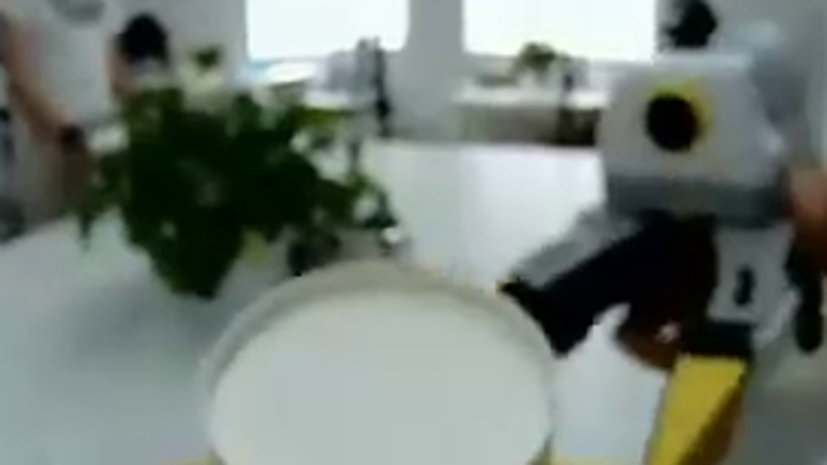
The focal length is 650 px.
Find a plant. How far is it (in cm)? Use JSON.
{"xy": [211, 180], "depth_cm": 70.9}
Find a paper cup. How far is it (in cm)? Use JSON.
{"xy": [378, 393], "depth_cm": 8.8}
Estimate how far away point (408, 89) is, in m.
5.864
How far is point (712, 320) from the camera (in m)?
0.210
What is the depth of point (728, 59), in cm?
21.7
